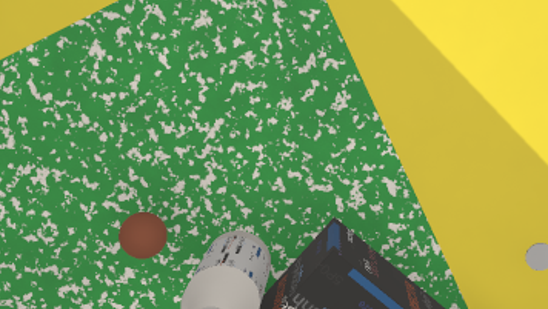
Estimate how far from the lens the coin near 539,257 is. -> roughly 56.5 cm
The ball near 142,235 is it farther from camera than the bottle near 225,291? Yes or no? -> yes
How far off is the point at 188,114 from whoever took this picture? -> roughly 57.3 cm
